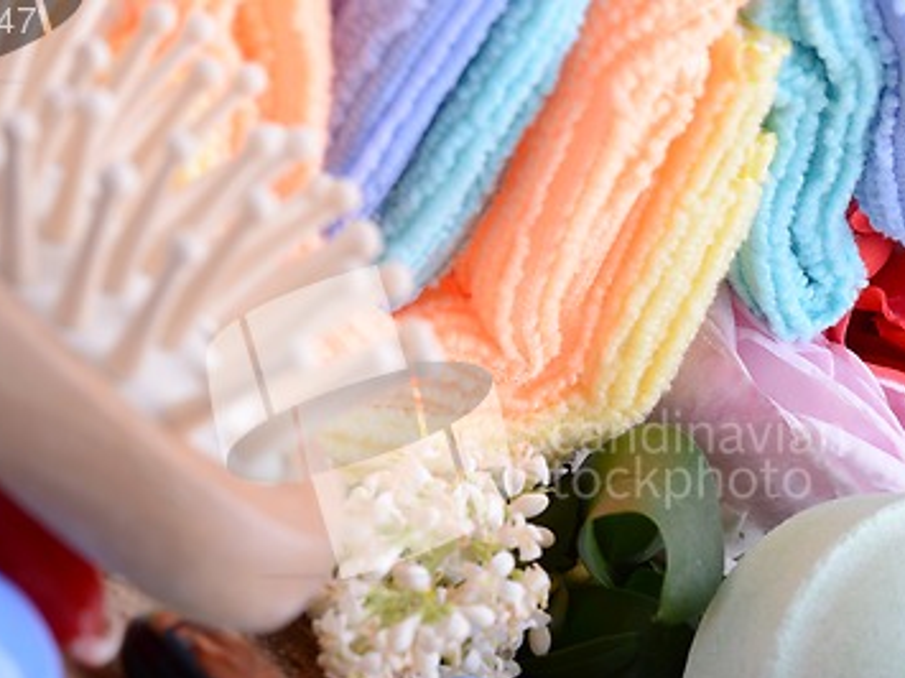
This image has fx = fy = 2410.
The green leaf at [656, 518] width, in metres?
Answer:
0.020 metres.
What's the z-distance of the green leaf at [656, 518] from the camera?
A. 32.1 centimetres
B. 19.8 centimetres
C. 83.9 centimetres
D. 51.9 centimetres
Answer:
A. 32.1 centimetres
